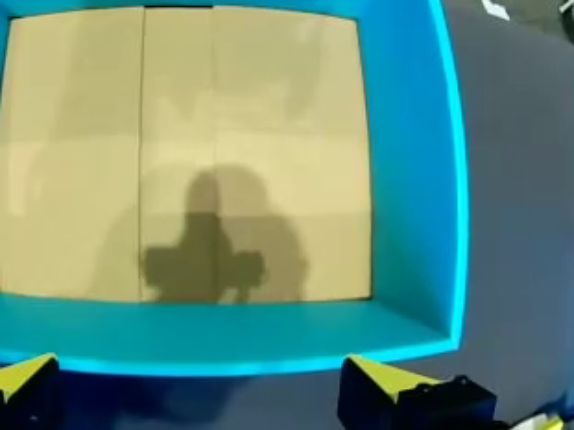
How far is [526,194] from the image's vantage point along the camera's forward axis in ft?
1.378

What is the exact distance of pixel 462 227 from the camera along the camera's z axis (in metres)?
0.234

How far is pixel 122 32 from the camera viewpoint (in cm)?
31.2

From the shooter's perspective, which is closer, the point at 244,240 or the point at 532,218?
the point at 244,240

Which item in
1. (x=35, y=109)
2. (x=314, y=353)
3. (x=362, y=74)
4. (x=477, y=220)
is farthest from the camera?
(x=477, y=220)

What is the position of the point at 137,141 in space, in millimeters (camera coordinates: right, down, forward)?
(-128, -65, 317)

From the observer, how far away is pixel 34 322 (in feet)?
0.750

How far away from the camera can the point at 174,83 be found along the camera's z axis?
32.6 centimetres

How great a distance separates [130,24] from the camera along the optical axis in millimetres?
314

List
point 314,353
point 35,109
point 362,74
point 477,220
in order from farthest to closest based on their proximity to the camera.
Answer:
point 477,220 → point 362,74 → point 35,109 → point 314,353

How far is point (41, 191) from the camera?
298 millimetres

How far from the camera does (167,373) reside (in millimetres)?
194

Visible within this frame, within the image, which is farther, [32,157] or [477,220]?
[477,220]

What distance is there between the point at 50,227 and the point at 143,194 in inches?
3.59

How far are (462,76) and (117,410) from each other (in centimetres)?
50.7

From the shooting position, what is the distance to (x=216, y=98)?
0.333 metres

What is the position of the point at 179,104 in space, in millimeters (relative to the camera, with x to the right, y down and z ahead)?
(-92, -99, 327)

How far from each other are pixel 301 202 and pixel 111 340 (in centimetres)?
20.0

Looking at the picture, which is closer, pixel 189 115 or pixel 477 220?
pixel 189 115

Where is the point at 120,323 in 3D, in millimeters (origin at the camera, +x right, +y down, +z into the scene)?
(-116, 79, 252)

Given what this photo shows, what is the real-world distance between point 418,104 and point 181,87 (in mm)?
202

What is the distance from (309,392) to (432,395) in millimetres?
314

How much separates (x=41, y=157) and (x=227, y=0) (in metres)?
0.228
